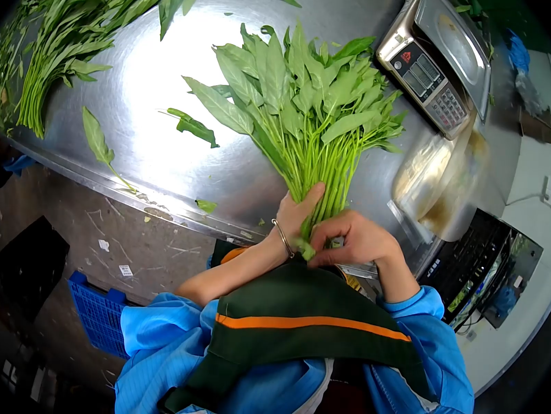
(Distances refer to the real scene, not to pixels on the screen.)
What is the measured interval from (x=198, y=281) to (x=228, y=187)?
0.649 ft

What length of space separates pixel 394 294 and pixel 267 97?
14.89 inches

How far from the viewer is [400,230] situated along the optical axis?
1.808 ft

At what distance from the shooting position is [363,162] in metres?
0.448

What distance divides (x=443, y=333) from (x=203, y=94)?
54.9cm

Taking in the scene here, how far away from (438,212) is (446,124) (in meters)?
0.300

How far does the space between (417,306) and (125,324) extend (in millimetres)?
404

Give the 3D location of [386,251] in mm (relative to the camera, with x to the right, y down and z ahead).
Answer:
(146, 59, 249)

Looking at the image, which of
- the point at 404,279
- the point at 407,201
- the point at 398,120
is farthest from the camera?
the point at 407,201

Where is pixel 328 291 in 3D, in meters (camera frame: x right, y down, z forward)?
(0.065, 0.104, 0.241)

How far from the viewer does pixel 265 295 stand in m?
0.225

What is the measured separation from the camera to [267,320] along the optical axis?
0.183 m

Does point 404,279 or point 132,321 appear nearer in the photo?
point 132,321

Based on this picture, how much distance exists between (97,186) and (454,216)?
1.051 metres

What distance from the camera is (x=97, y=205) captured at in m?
1.064

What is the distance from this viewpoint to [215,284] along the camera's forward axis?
0.902ft

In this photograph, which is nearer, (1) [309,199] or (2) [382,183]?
(1) [309,199]

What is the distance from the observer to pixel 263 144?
348 millimetres

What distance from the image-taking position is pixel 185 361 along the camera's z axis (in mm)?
133

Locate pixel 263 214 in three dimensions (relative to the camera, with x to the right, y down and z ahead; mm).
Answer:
(-26, 16, 452)

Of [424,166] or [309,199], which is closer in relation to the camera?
[309,199]

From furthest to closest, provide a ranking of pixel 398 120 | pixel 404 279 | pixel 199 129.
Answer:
pixel 398 120 > pixel 199 129 > pixel 404 279

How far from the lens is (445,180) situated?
444 mm
